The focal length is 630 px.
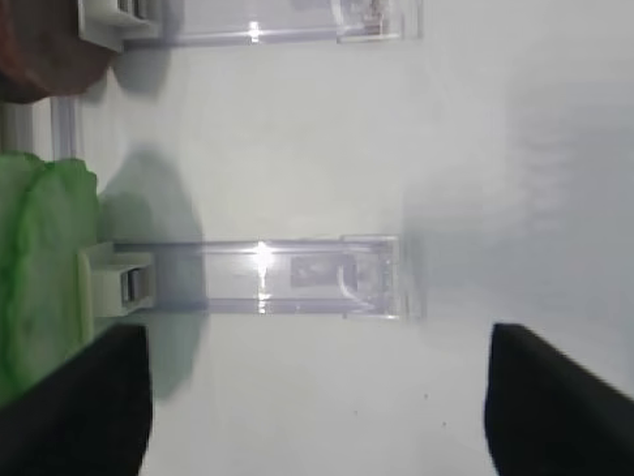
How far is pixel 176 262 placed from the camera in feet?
1.018

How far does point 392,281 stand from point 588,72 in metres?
0.123

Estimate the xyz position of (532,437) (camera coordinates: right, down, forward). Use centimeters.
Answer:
(3.4, 3.1, 10.0)

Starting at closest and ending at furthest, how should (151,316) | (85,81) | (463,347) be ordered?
1. (85,81)
2. (463,347)
3. (151,316)

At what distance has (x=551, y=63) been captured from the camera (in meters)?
0.273

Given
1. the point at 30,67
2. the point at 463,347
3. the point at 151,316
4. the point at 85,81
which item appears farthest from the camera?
the point at 151,316

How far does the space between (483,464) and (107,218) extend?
0.701 feet

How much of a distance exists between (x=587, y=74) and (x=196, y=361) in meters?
0.222

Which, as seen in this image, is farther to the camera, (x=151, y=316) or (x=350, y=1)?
(x=151, y=316)

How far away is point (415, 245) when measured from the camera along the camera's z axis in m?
0.290

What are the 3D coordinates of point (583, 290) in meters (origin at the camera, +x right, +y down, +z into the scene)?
(0.117, 0.023, 0.280)

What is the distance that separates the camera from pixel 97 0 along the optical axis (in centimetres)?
26.0

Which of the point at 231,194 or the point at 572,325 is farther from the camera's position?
the point at 231,194

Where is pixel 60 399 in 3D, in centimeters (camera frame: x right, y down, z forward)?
(-3.5, 2.2, 8.9)

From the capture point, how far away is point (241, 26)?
29.4 cm

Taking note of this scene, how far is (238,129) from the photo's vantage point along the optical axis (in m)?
0.300

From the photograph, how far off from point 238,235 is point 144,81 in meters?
0.086

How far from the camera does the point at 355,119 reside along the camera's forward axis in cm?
29.0

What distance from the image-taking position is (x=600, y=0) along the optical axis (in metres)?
0.268

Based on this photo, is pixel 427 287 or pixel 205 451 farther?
pixel 205 451

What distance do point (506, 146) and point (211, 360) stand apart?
17.1 centimetres

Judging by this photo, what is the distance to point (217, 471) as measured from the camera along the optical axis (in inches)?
12.54

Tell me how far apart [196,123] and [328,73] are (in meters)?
0.067
